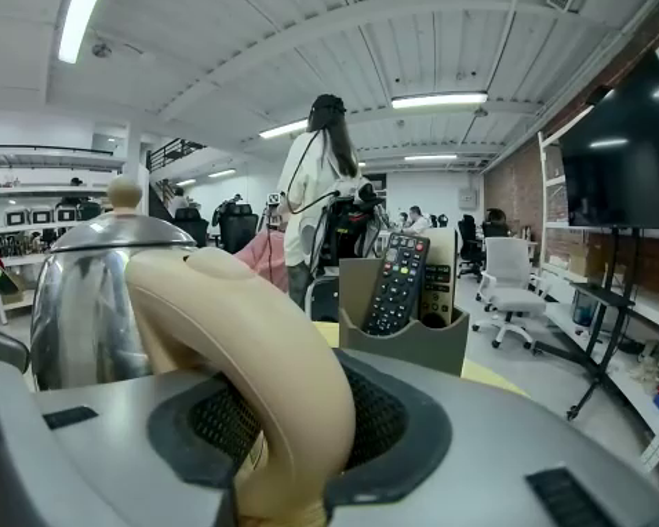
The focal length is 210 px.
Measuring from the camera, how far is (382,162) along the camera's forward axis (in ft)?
15.606

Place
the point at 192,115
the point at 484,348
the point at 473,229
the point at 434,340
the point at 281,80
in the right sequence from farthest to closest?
1. the point at 473,229
2. the point at 192,115
3. the point at 281,80
4. the point at 484,348
5. the point at 434,340

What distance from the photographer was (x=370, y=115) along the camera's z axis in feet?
10.218

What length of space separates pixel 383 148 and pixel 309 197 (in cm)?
481.2

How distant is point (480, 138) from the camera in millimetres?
3759

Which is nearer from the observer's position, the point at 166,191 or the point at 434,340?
the point at 434,340

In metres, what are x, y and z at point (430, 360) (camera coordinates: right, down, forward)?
(0.127, 0.120, 0.240)

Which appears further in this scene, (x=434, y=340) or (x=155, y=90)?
(x=155, y=90)

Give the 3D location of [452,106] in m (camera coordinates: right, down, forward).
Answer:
(2.057, -2.423, 2.608)

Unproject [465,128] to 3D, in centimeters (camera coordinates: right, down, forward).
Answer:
(285.4, -264.2, 343.0)

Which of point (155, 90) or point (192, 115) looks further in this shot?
point (192, 115)

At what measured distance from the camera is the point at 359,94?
2607 millimetres

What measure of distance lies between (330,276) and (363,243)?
212 millimetres

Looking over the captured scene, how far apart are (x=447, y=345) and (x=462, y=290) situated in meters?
3.255

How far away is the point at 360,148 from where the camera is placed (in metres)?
4.807

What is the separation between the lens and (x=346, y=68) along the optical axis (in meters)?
1.998

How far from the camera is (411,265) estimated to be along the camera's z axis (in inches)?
9.45

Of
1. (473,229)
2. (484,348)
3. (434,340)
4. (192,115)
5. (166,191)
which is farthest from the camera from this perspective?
(166,191)

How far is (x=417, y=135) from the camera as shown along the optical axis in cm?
405.7

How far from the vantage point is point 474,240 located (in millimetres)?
3483

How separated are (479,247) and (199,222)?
4.651 metres

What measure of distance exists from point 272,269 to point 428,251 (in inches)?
57.02

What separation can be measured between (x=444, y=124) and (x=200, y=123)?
4758 mm
